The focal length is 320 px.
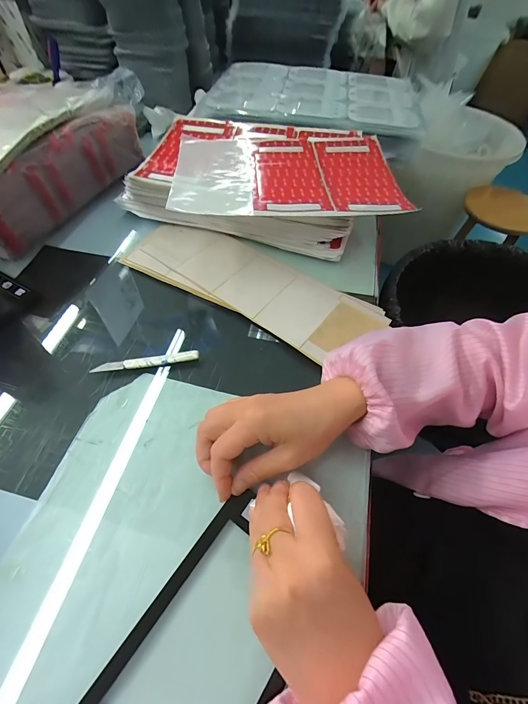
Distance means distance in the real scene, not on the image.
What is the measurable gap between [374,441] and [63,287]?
19.36 inches

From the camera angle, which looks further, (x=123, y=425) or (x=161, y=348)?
(x=161, y=348)

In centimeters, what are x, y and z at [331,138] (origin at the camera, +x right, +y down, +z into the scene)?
(10.9, -34.4, 51.6)

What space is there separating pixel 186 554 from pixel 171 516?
32 millimetres

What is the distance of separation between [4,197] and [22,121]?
10.9 centimetres

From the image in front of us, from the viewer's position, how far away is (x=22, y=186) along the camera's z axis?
16.45 inches

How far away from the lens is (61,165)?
17.67 inches

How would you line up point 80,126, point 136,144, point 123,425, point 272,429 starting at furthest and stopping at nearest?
point 136,144, point 80,126, point 123,425, point 272,429

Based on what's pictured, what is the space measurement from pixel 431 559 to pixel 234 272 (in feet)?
1.422

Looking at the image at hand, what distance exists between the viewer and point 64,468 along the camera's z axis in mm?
286

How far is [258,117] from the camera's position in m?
0.599

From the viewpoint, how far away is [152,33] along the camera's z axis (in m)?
0.611

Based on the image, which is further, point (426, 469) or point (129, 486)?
point (426, 469)

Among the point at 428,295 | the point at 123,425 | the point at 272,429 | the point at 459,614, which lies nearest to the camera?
the point at 272,429

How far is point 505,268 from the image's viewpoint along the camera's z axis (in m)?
0.868

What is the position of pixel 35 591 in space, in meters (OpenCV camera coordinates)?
(-0.166, 0.174, 0.233)

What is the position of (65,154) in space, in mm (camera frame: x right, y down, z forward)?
(-280, -279, 452)

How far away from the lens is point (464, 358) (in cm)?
30.9

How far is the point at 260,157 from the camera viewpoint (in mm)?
476

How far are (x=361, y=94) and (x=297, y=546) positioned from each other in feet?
2.674

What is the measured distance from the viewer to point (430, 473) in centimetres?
34.8

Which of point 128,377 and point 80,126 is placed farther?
point 80,126

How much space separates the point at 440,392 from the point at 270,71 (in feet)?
2.768
